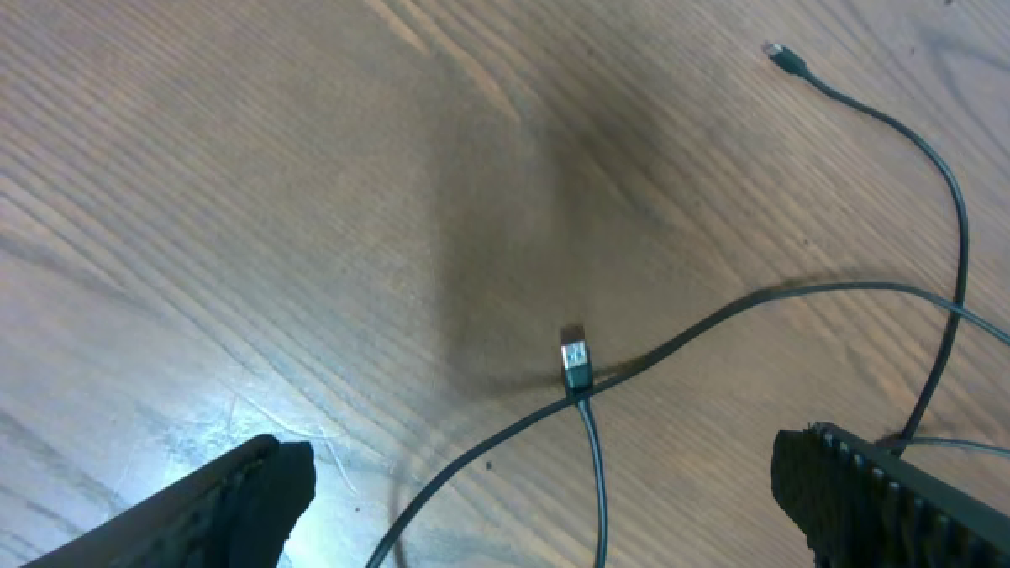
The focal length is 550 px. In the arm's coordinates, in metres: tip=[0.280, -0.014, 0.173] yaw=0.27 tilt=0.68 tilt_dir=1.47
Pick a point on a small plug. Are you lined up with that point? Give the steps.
Small plug: pixel (782, 56)
Spot straight below the gripper: (436, 393)
Offset right in the image ≈ 0.212 m
Offset up in the image ≈ 0.211 m
Image right, in the arm's axes = (cos(yaw), sin(yaw)) = (cos(0.27), sin(0.27)) = (0.964, 0.267)
Image up, in the arm's axes = (-sin(yaw), cos(yaw)) = (-0.267, 0.964)
Move = offset right × image right + offset up × image up = 0.212 × (0.964, 0.267) + 0.211 × (-0.267, 0.964) = (0.148, 0.260) m
Goal = tip + move = (0.280, -0.014) + (0.148, 0.260) = (0.428, 0.246) m
Length of the move = √(0.148² + 0.260²) = 0.299 m
Lined up (within 0.02 m)? 0.299 ≥ 0.02, so no
